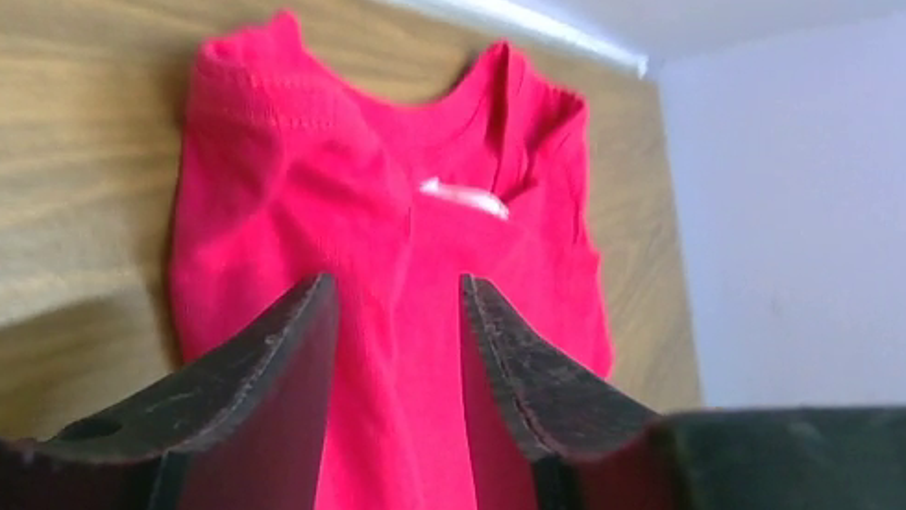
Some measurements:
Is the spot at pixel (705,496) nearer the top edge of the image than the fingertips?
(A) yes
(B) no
B
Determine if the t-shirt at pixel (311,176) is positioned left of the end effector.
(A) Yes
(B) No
A
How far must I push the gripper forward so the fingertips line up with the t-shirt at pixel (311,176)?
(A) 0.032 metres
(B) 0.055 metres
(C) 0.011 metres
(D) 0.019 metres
A
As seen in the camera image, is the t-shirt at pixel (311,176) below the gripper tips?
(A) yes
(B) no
B
